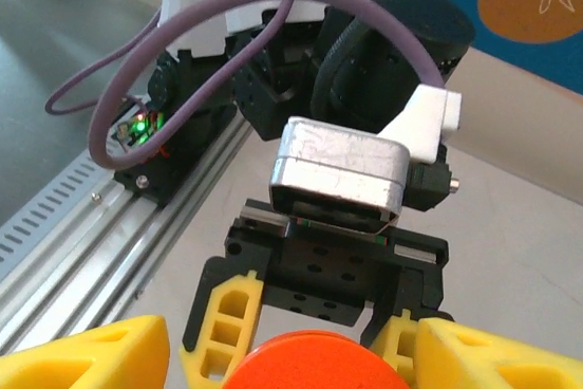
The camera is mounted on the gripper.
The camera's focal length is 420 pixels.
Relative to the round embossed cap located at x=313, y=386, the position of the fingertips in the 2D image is higher.
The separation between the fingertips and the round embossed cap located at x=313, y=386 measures 11 mm.
